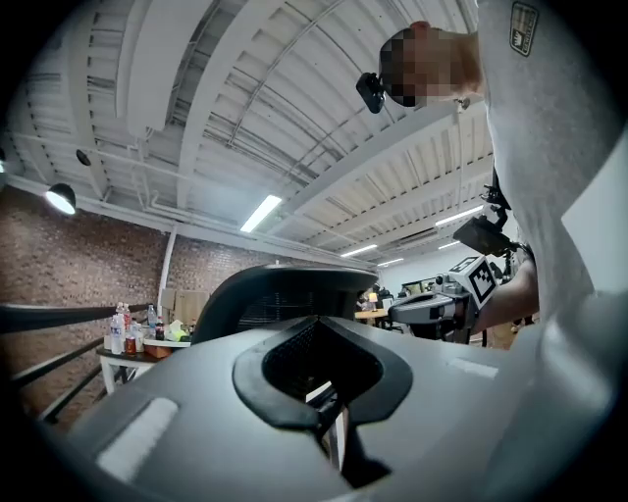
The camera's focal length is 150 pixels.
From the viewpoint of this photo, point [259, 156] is 1.84 m away.
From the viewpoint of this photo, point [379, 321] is 2.80 m away.
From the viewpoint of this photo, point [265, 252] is 3.80 m away.
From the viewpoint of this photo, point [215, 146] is 1.53 m away.
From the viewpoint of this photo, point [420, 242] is 3.92 m away.
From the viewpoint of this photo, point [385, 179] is 2.44 m away.
